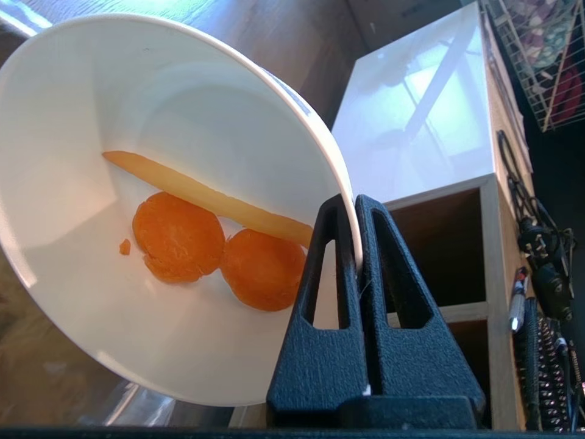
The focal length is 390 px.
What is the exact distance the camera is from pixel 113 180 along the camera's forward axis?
6.39 inches

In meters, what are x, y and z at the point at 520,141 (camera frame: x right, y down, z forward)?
(0.453, -0.154, 0.749)

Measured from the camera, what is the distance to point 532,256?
44.8 cm

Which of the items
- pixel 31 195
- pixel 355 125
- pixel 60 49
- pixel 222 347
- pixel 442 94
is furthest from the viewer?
pixel 355 125

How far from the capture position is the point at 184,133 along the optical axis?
0.153m

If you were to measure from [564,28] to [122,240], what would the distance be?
958 mm

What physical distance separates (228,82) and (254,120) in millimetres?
16

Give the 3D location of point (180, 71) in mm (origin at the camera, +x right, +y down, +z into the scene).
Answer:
(-37, -48, 132)

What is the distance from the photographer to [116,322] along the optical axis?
0.158 meters

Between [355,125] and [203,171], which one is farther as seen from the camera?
[355,125]

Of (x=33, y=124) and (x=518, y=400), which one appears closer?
(x=33, y=124)

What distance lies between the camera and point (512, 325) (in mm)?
314

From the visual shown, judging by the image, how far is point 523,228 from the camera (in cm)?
46.9

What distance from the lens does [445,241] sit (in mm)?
534

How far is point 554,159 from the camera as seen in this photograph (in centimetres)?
95.8

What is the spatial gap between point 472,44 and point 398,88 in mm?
175

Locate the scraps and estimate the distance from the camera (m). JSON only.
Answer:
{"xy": [204, 235], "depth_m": 0.168}

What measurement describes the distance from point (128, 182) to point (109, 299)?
47mm
